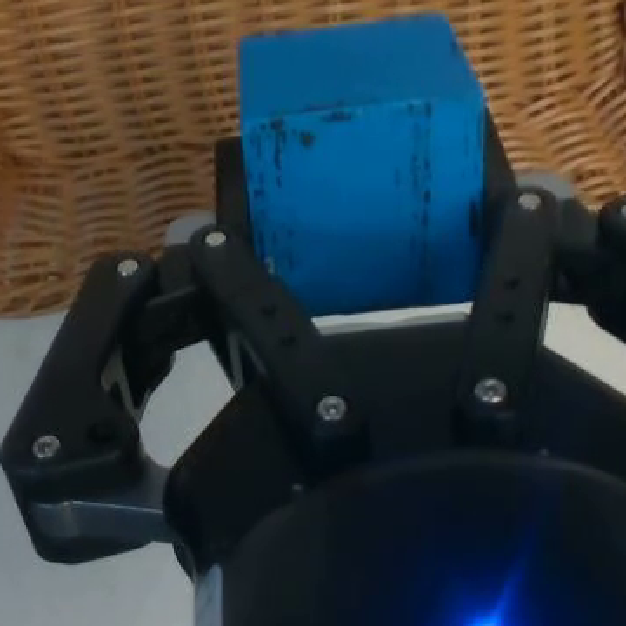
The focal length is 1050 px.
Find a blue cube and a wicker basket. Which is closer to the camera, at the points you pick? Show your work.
Blue cube: pixel (362, 115), depth ≈ 18.5 cm
Wicker basket: pixel (23, 42), depth ≈ 37.4 cm
Depths: 18.5 < 37.4
Answer: blue cube
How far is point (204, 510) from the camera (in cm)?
13.6
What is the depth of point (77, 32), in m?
0.374
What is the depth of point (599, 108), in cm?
39.4
